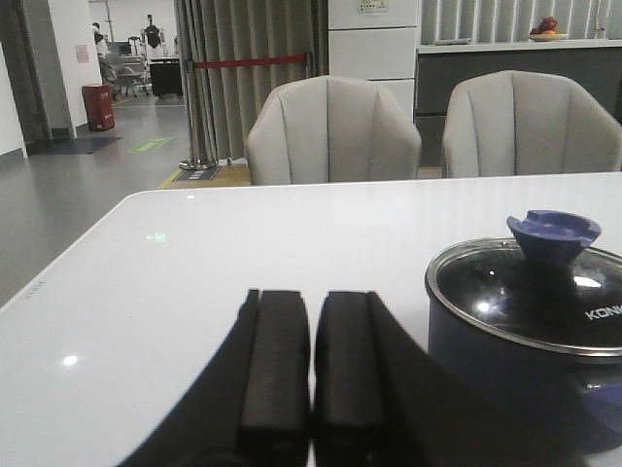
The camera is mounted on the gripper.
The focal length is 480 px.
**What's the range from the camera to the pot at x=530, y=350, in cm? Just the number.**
28.3

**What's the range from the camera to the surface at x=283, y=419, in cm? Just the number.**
7.5

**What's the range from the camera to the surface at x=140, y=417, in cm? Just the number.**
36.8

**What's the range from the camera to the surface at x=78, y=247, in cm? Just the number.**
66.0

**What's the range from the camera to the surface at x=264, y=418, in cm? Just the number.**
7.4

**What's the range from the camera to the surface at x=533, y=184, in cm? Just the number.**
87.8

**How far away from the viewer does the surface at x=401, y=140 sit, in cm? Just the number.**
130.6

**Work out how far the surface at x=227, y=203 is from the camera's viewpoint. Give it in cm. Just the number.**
83.2

